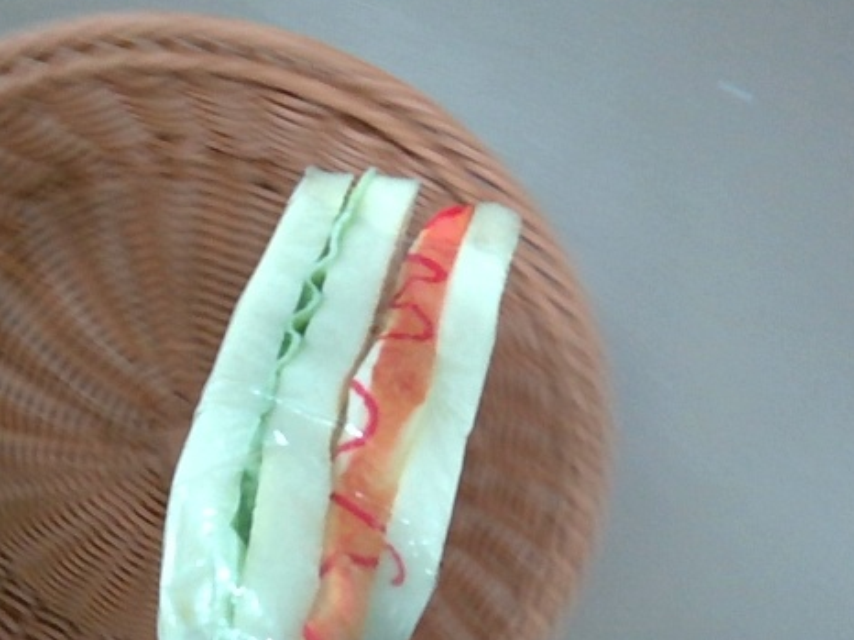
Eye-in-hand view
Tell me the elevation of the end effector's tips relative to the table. 0.141 metres
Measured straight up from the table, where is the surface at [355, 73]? 0.055 metres
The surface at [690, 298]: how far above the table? 0.000 metres
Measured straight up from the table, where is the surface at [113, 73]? 0.052 metres
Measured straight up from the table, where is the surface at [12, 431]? 0.017 metres
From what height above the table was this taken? 0.282 metres
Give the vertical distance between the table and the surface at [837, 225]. 0.000 metres
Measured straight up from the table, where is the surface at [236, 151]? 0.018 metres
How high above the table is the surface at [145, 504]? 0.016 metres
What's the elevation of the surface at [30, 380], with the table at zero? 0.016 metres
